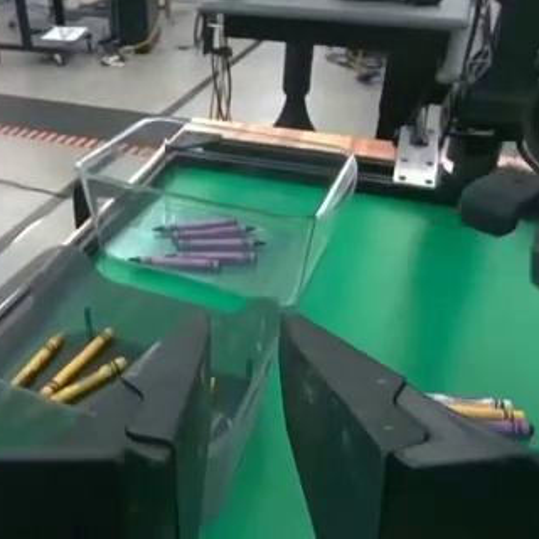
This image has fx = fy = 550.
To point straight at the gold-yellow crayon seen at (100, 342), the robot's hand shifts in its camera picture down.
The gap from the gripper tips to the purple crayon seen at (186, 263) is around 430 millimetres.
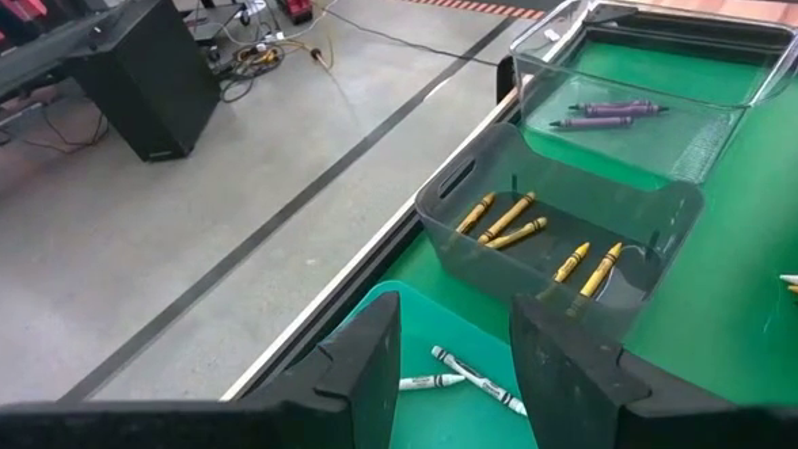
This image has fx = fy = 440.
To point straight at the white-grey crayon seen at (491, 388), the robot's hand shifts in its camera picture down.
